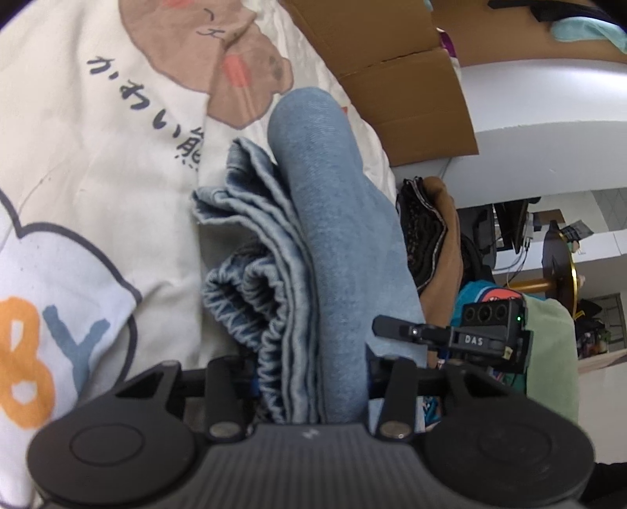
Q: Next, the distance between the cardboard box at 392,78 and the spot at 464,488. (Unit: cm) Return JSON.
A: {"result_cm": 54.7}
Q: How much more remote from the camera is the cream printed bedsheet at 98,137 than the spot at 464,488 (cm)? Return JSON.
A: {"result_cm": 5.9}
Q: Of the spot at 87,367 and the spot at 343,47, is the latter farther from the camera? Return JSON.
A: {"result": true}
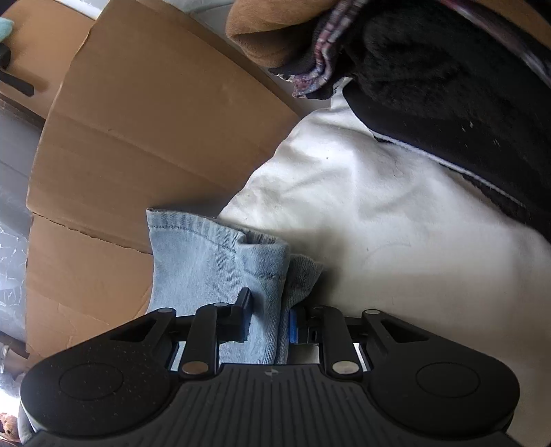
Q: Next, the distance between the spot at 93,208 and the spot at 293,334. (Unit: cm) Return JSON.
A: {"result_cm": 22.0}
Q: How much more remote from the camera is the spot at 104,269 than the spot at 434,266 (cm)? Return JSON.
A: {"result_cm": 16.5}
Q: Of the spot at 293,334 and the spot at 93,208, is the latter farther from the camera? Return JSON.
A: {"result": true}
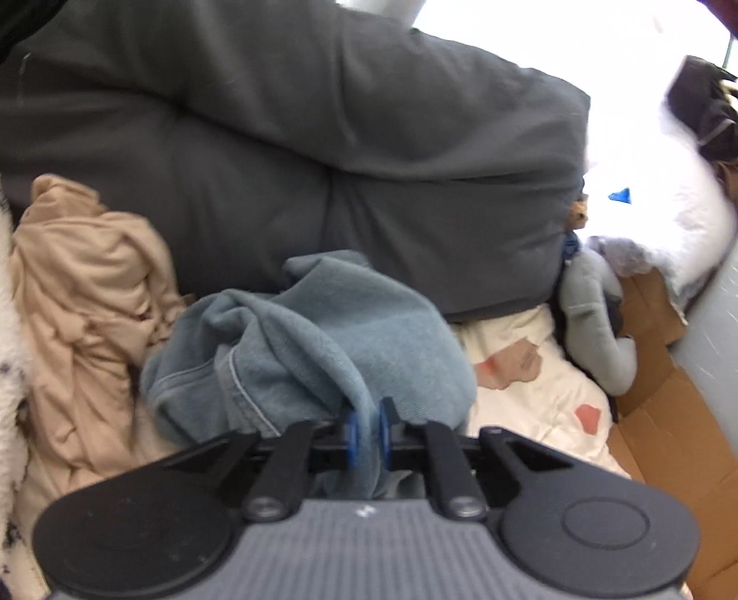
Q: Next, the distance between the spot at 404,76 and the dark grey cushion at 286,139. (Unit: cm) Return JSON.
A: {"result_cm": 14.2}
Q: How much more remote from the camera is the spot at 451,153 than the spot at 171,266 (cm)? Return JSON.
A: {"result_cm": 7.6}
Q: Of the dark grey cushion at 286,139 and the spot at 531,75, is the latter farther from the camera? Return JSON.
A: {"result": true}
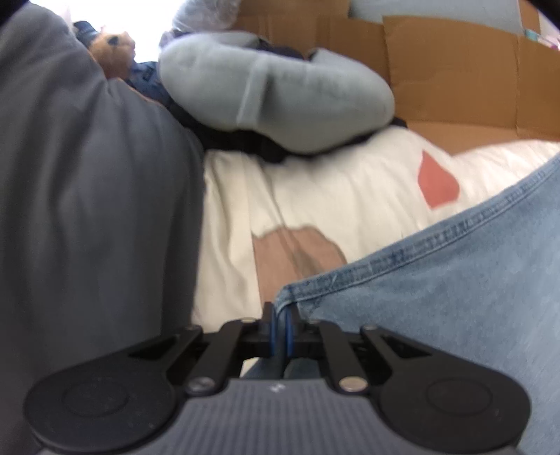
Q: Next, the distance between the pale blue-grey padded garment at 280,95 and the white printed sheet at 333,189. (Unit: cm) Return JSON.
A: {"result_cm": 9.0}
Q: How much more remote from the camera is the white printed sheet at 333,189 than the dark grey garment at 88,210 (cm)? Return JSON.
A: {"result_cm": 7.7}
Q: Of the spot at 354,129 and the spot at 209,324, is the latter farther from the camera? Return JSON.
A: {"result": false}
